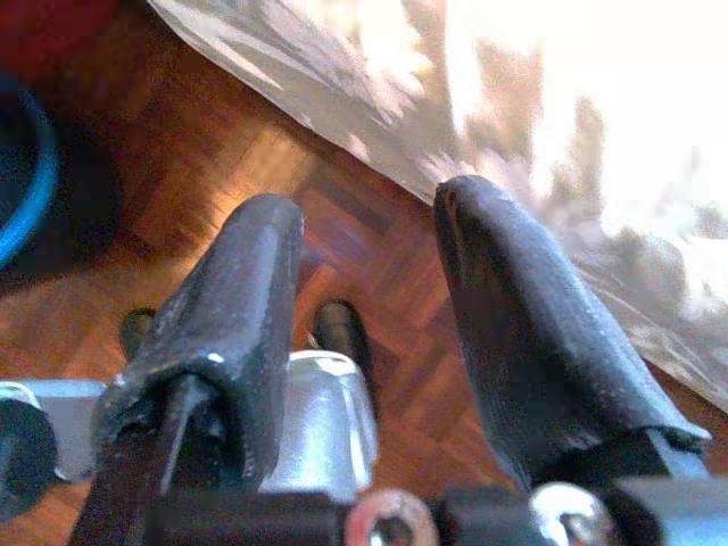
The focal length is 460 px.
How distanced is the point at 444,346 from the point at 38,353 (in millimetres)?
616

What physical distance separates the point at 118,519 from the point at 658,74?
25.5 cm

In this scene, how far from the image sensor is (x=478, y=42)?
215 mm

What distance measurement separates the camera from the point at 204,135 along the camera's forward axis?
65.3 centimetres

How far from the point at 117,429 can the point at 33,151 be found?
51.1 cm

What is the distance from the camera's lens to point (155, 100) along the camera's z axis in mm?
652

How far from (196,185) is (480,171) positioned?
0.507m

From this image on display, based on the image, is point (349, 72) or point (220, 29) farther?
point (220, 29)

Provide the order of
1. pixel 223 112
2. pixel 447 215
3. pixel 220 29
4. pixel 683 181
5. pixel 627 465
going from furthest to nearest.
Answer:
pixel 223 112 → pixel 220 29 → pixel 683 181 → pixel 447 215 → pixel 627 465

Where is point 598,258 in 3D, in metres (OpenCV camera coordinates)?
(0.150, -0.007, 0.279)

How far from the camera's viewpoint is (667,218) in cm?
23.3

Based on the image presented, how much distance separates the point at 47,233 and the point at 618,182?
0.512 m

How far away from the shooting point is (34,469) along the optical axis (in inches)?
12.68

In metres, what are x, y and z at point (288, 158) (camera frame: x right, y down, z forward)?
(-0.101, -0.158, 0.648)

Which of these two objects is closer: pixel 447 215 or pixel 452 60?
pixel 447 215

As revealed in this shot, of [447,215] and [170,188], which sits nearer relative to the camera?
[447,215]

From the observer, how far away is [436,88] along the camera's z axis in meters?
0.236

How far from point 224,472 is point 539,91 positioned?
220 mm

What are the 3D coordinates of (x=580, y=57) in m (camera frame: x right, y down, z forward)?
(0.103, -0.098, 0.207)

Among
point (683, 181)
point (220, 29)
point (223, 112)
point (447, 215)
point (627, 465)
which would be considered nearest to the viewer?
point (627, 465)

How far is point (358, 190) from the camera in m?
0.646

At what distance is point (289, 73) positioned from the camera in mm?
310

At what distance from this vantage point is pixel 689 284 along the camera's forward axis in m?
0.251
